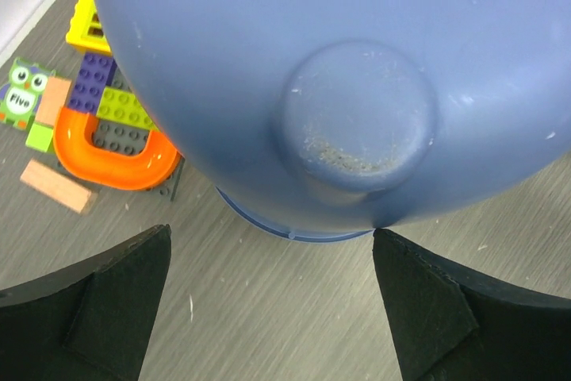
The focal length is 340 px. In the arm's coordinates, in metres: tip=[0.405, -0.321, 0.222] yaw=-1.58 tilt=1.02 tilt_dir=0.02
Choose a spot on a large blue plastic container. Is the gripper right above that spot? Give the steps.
Large blue plastic container: at (362, 113)
Going straight down, the gripper lands at: (282, 239)
Error right in the picture ≈ 0.026 m
Error up in the picture ≈ 0.025 m
Picture right, in the arm's axes = (cos(yaw), sin(yaw)) = (cos(-1.58), sin(-1.58)) = (-0.009, -1.000)
Picture up, in the arm's axes = (-sin(yaw), cos(yaw)) = (1.000, -0.009)
Move = error right * picture right + error up * picture up = 0.026 * (-0.009, -1.000) + 0.025 * (1.000, -0.009) = (0.025, -0.026) m
Target = tip + move = (0.405, -0.321) + (0.025, -0.026) = (0.430, -0.347) m
Length of the move = sqrt(0.025^2 + (-0.026)^2) = 0.036 m
Lined up (within 0.02 m)? 0.036 >= 0.02, so no
